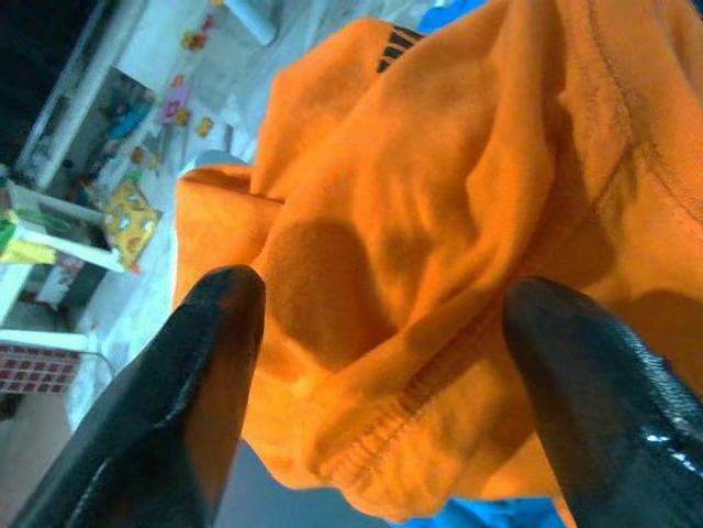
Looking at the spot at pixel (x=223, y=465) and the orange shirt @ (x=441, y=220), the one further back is the orange shirt @ (x=441, y=220).
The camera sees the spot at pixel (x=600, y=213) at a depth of 0.108 m.
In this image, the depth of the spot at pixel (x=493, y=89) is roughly 0.126 m.
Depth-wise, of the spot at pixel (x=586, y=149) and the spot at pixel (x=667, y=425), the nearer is the spot at pixel (x=667, y=425).
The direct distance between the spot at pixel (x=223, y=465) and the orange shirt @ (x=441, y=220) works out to 0.074 m.
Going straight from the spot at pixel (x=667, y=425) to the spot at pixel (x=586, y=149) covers 0.074 m.
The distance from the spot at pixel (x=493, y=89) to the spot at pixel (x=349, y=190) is 0.050 m.
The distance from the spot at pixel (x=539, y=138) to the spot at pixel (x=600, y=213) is 0.024 m.
